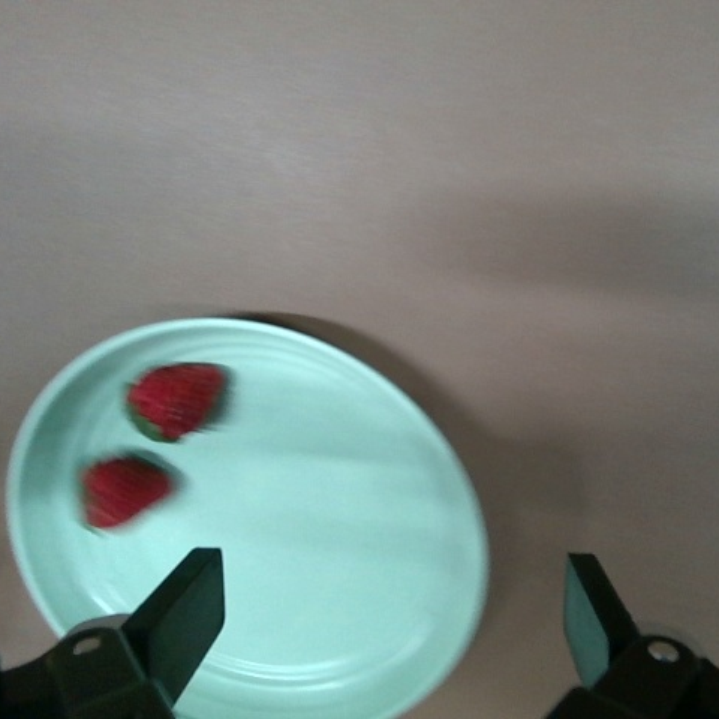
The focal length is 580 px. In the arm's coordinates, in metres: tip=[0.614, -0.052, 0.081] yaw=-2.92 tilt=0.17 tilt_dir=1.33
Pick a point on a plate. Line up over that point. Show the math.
Plate: at (334, 501)
Where the gripper would land: (420, 475)
Error right in the picture ≈ -0.038 m
Error up in the picture ≈ -0.016 m
Picture right, in the arm's axes = (cos(yaw), sin(yaw)) = (cos(-2.92), sin(-2.92)) = (-0.976, -0.220)
Picture up, in the arm's axes = (-sin(yaw), cos(yaw)) = (0.220, -0.976)
Move = error right × picture right + error up × picture up = -0.038 × (-0.976, -0.220) + (-0.016) × (0.220, -0.976) = (0.034, 0.024) m
Target = tip + move = (0.614, -0.052) + (0.034, 0.024) = (0.648, -0.028) m
Length of the move = √(0.034² + 0.024²) = 0.042 m
Already lined up (within 0.02 m)? 0.042 ≥ 0.02, so no
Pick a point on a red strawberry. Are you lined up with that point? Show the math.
Red strawberry: at (122, 486)
Where the gripper would land: (420, 475)
Error right in the picture ≈ -0.121 m
Error up in the picture ≈ -0.002 m
Picture right, in the arm's axes = (cos(yaw), sin(yaw)) = (cos(-2.92), sin(-2.92)) = (-0.976, -0.220)
Picture up, in the arm's axes = (-sin(yaw), cos(yaw)) = (0.220, -0.976)
Move = error right × picture right + error up × picture up = -0.121 × (-0.976, -0.220) + (-0.002) × (0.220, -0.976) = (0.118, 0.029) m
Target = tip + move = (0.614, -0.052) + (0.118, 0.029) = (0.732, -0.023) m
Length of the move = √(0.118² + 0.029²) = 0.122 m
Lined up (within 0.02 m)? 0.122 ≥ 0.02, so no
